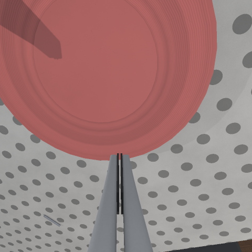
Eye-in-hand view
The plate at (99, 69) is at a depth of 17 centimetres.
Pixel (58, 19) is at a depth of 15 centimetres.
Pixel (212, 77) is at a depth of 17 centimetres.
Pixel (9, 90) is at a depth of 18 centimetres.
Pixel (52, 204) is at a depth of 30 centimetres.
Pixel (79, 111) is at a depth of 20 centimetres.
